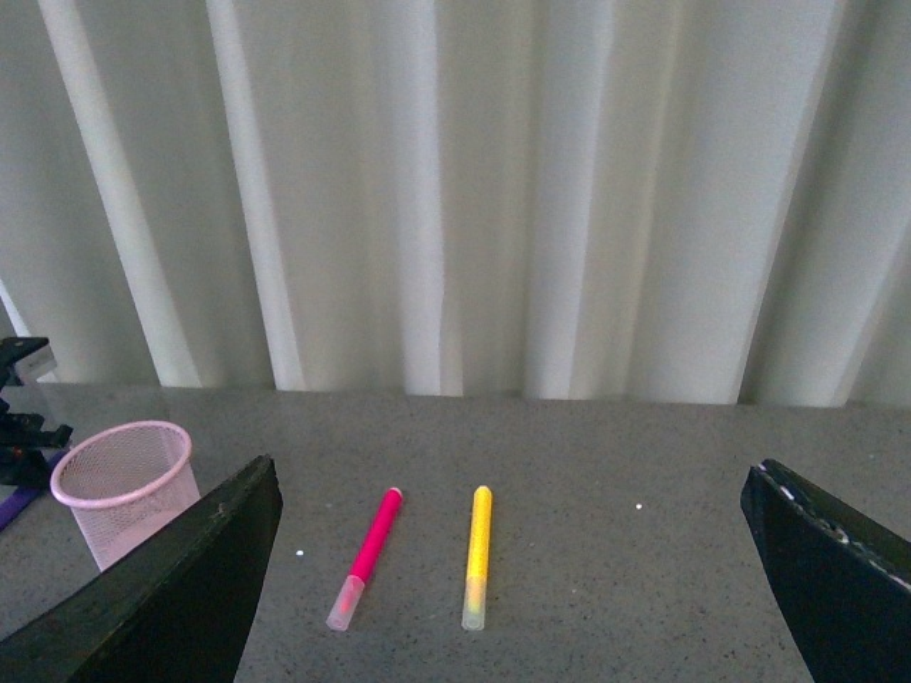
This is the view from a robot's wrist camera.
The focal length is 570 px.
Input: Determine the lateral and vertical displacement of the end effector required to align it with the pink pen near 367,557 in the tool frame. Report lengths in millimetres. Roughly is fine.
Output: Translate 77 mm to the left and 291 mm down.
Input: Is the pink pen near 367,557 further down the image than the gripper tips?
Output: Yes.
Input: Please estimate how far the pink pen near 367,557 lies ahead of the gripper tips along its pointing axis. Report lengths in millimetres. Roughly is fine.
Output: 223 mm or so.
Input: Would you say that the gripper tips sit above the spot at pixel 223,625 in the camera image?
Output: Yes.
